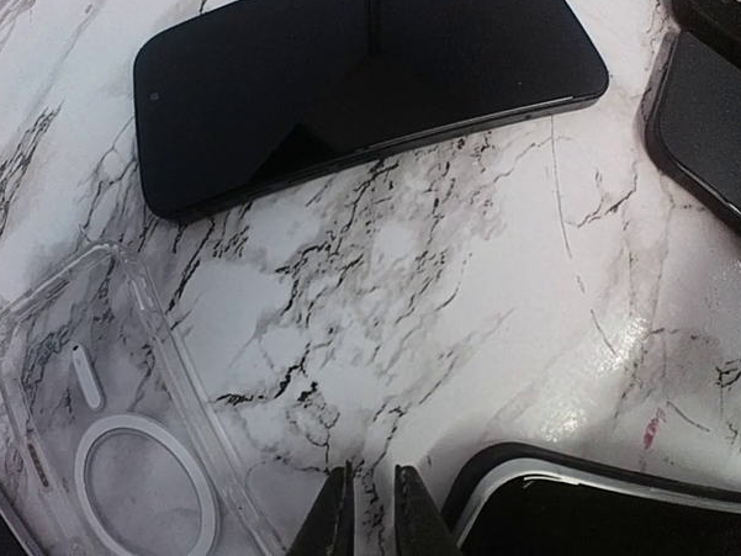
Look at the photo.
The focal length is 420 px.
Where do I need to move, side to side and up and down, to be pointing at the case at (135, 466) in inches? Roughly is fine. Say it as you would aloud.
Three inches to the left; zero inches down.

To get the tool pointing straight at the phone at (332, 72), which way do I go and by how much in inches? Roughly is fine. Say it as you would aloud.
Zero inches to the left; four inches up.

What depth would a depth sensor at the camera report for the phone at (332, 72) in inches? Roughly is fine. Say it as you would aloud.
Four inches.

